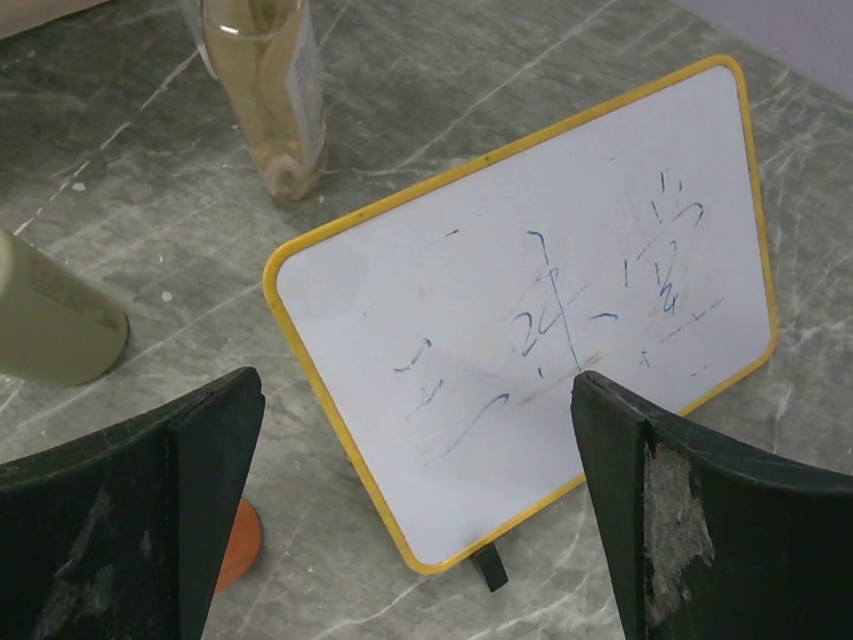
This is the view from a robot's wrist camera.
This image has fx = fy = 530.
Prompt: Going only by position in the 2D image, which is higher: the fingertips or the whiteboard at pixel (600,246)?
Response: The whiteboard at pixel (600,246) is higher in the 2D image.

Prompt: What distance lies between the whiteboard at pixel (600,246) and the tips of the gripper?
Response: About 18.6 cm straight-line.

